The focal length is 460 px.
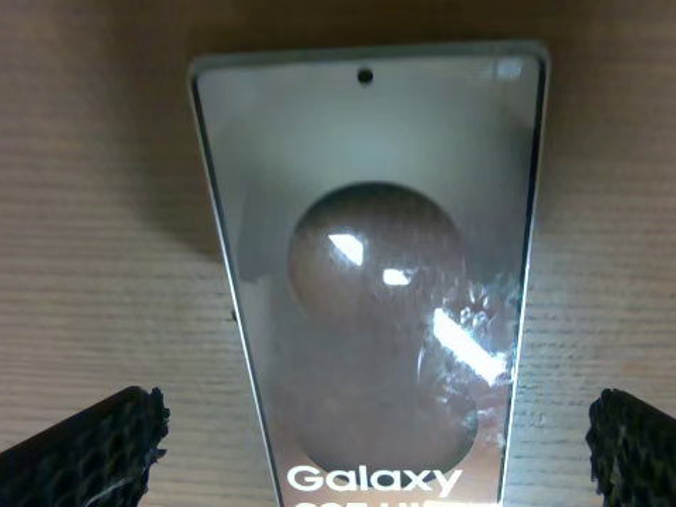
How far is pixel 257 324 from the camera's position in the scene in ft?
0.422

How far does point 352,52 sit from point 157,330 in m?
0.098

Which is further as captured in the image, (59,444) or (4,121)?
(4,121)

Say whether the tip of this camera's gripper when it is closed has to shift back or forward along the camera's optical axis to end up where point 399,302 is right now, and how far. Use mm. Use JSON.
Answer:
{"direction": "forward", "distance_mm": 26}

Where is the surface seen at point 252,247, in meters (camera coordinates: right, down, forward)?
(-0.021, -0.002, 0.118)

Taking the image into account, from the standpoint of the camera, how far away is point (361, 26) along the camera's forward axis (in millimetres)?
102

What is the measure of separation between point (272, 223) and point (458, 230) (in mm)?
46

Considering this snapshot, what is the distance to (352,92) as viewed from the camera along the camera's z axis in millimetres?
99

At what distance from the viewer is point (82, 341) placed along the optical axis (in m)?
0.147

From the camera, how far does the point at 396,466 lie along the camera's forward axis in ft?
0.482

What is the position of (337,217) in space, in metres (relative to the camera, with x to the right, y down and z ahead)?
(0.000, -0.009, 0.112)

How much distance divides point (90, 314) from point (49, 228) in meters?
0.028

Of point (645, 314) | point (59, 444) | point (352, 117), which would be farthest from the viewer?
point (645, 314)

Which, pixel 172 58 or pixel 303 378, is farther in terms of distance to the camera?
pixel 303 378

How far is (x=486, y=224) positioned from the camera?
0.109 metres

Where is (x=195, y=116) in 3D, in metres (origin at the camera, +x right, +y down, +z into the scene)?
(-0.032, -0.031, 0.106)

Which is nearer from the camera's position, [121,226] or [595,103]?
[595,103]

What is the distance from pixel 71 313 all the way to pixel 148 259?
0.032m

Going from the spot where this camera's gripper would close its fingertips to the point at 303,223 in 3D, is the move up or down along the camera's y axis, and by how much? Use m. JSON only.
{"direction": "up", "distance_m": 0.041}

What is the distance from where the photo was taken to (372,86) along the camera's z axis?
0.098m

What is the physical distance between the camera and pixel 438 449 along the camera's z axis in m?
0.142

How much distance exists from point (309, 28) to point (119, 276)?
3.38 inches

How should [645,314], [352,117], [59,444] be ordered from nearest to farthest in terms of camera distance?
[59,444] → [352,117] → [645,314]

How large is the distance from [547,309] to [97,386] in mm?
143

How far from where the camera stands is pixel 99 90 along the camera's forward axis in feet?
0.373

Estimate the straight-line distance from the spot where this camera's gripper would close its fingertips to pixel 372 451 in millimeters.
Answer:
58

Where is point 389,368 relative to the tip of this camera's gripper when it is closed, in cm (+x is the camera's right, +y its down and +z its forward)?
(0.7, -0.1, 3.6)
